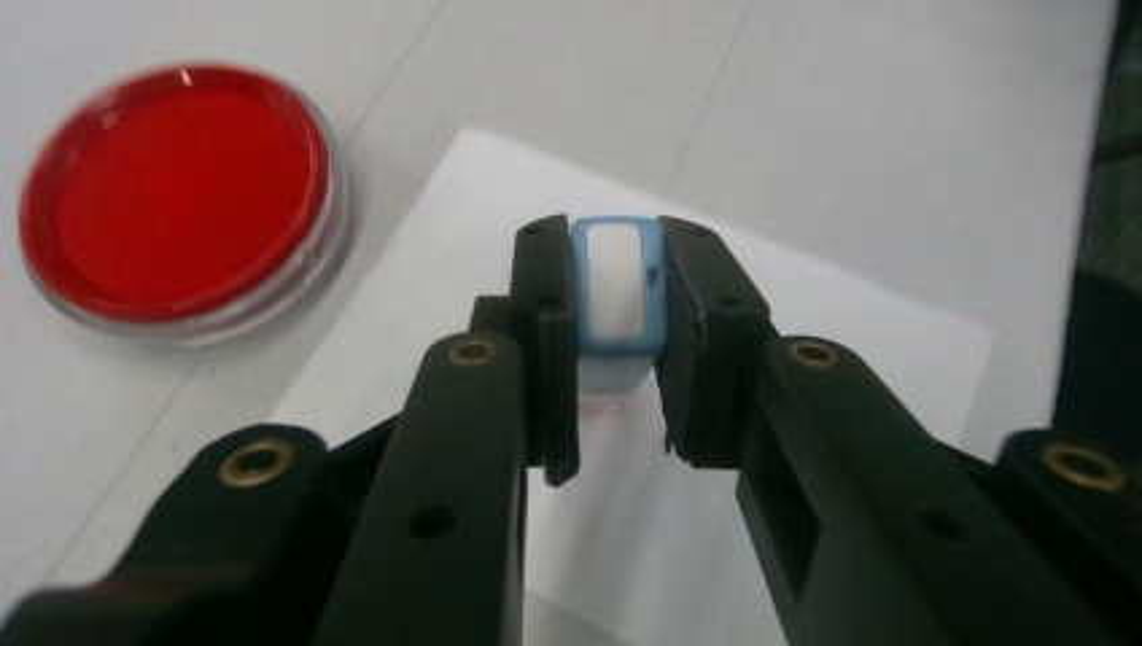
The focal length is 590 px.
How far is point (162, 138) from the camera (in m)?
0.155
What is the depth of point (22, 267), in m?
0.156
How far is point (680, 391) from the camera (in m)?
0.095
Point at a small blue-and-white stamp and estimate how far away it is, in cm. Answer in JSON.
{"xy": [618, 286], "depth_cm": 10.4}
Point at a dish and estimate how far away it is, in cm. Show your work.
Location: (173, 195)
Edges: (22, 195), (324, 195)
Span in pixels = 324 - 22 = 302 px
Real span ≈ 7.4 cm
Depth = focal length × real span / span in pixels = 590 × 7.4 / 302 = 14.5 cm
